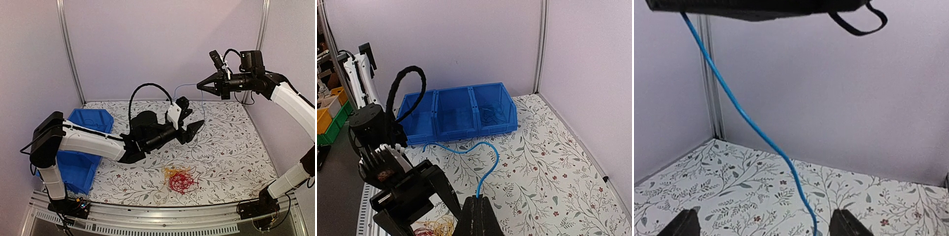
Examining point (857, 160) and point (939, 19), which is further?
point (857, 160)

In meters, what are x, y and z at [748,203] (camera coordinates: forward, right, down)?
(0.488, -0.088, 0.184)

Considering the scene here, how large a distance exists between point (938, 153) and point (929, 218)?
0.617 feet

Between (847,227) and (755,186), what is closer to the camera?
(847,227)

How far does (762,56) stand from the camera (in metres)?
0.642

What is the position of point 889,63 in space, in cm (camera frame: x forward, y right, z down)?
(50.8, 22.5, -12.0)

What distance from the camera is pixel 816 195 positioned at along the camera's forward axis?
51.0cm

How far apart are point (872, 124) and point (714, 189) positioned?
1.350 ft

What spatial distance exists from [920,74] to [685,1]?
20.92 inches

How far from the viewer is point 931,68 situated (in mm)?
469

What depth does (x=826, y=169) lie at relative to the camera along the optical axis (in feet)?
1.959

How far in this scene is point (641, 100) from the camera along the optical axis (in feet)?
1.757

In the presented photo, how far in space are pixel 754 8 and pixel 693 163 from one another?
0.614 m

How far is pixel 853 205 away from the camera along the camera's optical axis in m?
0.471

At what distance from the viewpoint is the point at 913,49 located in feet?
1.550

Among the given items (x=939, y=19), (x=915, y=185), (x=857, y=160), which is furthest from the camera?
(x=857, y=160)

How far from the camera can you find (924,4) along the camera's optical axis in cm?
42.5

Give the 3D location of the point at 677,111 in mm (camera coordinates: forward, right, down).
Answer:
(655, -336, -18)

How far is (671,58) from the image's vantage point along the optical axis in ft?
1.969

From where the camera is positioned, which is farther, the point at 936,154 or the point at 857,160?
the point at 857,160

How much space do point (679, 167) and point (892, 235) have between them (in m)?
0.547

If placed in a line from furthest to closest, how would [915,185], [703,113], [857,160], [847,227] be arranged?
[703,113] > [857,160] > [915,185] > [847,227]

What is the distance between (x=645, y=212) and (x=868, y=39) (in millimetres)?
631
